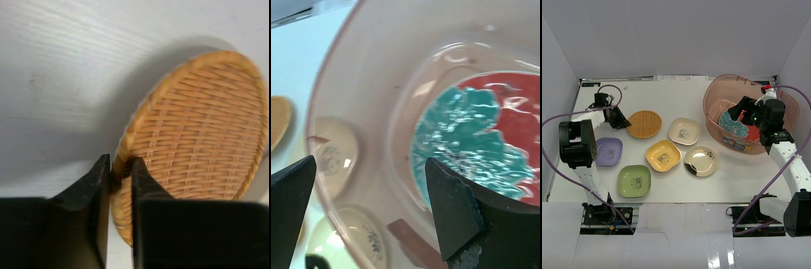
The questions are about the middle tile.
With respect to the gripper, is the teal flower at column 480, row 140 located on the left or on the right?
Right, as far as I can tell.

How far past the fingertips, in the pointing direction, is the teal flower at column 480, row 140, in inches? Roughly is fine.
Looks like 4 inches.

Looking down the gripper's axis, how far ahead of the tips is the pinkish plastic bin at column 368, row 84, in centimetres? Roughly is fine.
26 centimetres forward.

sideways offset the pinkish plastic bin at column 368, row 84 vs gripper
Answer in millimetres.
Best guess: 17 millimetres to the left.

